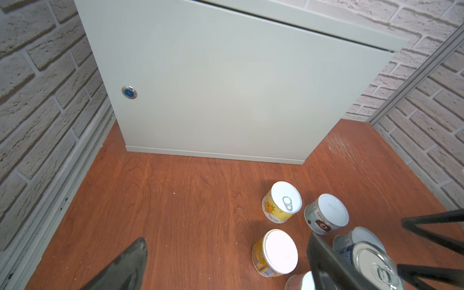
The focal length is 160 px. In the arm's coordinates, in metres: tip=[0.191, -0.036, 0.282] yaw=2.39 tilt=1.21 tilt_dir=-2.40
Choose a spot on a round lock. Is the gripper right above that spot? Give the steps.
Round lock: pixel (129, 92)
Where the gripper would land: (196, 289)
Error right in the picture ≈ -0.172 m
Error up in the picture ≈ 0.270 m
Picture right, in the arm's axes = (cos(yaw), sin(yaw)) = (cos(2.39), sin(2.39)) = (-0.731, 0.683)
Picture up, in the arm's axes = (-sin(yaw), cos(yaw)) = (-0.683, -0.731)
Move = error right × picture right + error up × picture up = -0.172 × (-0.731, 0.683) + 0.270 × (-0.683, -0.731) = (-0.059, -0.315) m
Target = tip + move = (0.191, -0.036) + (-0.059, -0.315) = (0.132, -0.351) m
Distance to move = √((-0.059)² + (-0.315)²) = 0.320 m
Lined up (within 0.02 m)? 0.320 ≥ 0.02, so no
